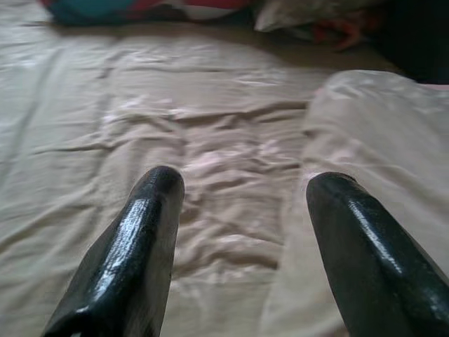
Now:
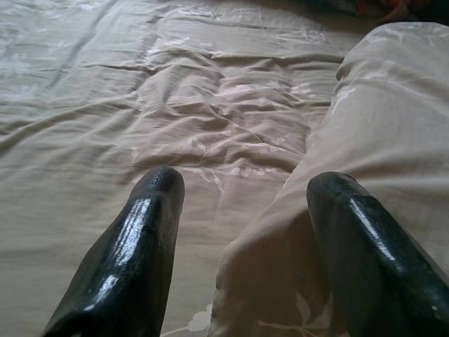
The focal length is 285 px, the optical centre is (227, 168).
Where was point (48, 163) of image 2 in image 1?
[5, 308]
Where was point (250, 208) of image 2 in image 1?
[233, 326]
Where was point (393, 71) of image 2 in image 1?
[360, 153]
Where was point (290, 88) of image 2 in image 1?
[257, 147]
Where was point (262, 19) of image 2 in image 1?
[221, 58]
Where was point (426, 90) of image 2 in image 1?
[392, 178]
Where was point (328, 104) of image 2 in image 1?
[297, 165]
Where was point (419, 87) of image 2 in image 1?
[385, 174]
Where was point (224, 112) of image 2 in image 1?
[194, 197]
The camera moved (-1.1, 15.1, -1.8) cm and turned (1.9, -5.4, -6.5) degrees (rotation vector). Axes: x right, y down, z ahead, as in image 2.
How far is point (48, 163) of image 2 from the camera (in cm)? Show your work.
In image 1: (5, 308)
Lens distortion: small
Without the rotation = (5, 308) rotated by (-1.9, 5.4, 6.5) degrees = (29, 287)
Shift in y = 287 - 163 = 124 px
Pixels from centre = 287 - 168 = 119 px
Depth = (focal length * move down - pixels from centre * move ahead) / shift = (285 * 15.1 - 119 * (-1.8)) / 124 = (4303.5 - (-214.2)) / 124 = 4517.7 / 124 = 36.4 cm
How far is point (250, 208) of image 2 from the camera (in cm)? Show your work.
In image 1: (233, 326)
Lens distortion: small
Without the rotation = (233, 326) rotated by (-1.9, 5.4, 6.5) degrees = (241, 340)
Shift in y = 340 - 208 = 132 px
Pixels from centre = 340 - 168 = 172 px
Depth = (focal length * move down - pixels from centre * move ahead) / shift = (285 * 15.1 - 172 * (-1.8)) / 132 = (4303.5 - (-309.6)) / 132 = 4613.1 / 132 = 34.9 cm
